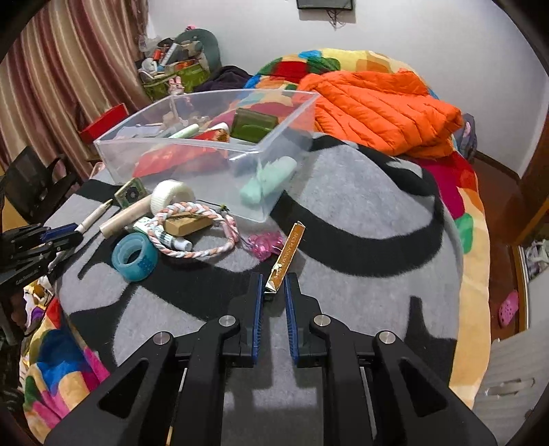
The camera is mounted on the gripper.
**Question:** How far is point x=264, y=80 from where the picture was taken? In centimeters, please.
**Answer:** 68.7 centimeters.

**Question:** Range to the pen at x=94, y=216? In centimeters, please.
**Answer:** 20.5 centimeters.

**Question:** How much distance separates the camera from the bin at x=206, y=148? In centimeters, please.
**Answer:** 13.4 centimeters.

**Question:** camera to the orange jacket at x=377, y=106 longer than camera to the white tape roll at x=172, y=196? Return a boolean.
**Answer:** True

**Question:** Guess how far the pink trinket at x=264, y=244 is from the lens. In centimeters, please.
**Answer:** 15.8 centimeters.

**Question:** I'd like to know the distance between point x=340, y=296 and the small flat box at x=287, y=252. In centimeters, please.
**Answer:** 4.7 centimeters.

